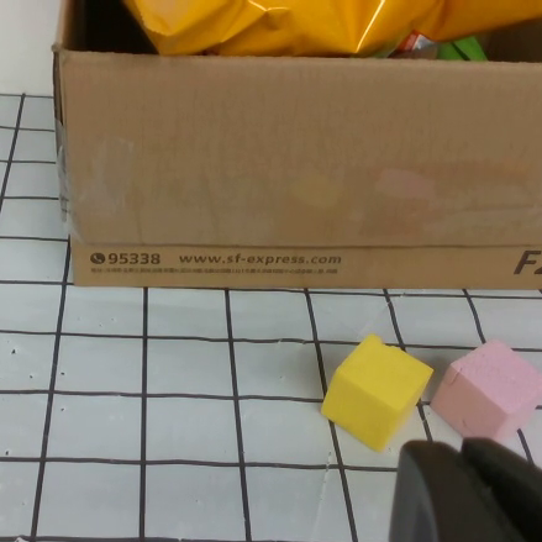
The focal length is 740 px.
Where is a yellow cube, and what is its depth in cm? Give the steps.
Pixel: (378, 385)
Edges: (347, 430), (400, 351)
Span in the image = √((400 − 347)² + (430 − 351)²) = 95 px
Real span ≈ 4.9 cm
Distance from the camera = focal length × real span ÷ span in the image = 740 × 4.9 ÷ 95 = 38.2 cm
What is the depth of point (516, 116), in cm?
36.8
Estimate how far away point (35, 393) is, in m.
0.399
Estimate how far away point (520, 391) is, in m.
0.373
